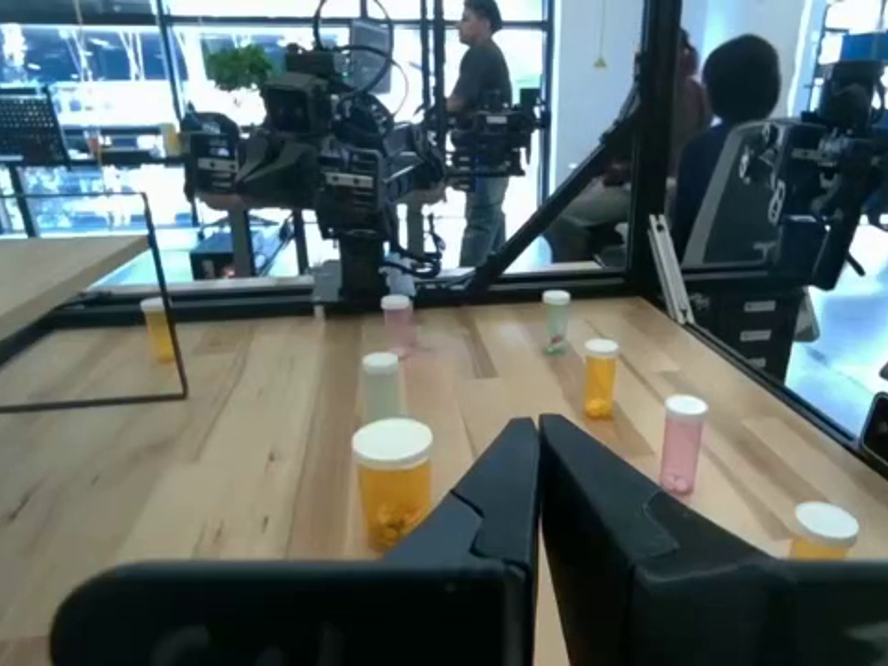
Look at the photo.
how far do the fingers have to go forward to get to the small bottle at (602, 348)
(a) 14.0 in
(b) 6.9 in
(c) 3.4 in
(a) 14.0 in
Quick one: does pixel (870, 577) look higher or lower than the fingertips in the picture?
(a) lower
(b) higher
(a) lower
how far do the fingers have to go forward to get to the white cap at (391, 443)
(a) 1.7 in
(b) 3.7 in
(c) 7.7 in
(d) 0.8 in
(c) 7.7 in
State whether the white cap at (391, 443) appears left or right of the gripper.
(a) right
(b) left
(b) left
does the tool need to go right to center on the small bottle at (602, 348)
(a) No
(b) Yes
(b) Yes
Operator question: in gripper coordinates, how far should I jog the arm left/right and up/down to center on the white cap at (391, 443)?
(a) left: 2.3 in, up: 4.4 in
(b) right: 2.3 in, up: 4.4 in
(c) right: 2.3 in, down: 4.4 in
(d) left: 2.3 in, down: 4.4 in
(d) left: 2.3 in, down: 4.4 in
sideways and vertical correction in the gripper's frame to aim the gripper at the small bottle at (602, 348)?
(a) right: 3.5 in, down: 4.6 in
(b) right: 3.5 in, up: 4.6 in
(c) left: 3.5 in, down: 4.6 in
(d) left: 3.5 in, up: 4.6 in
(a) right: 3.5 in, down: 4.6 in
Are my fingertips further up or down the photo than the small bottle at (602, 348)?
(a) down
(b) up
(a) down
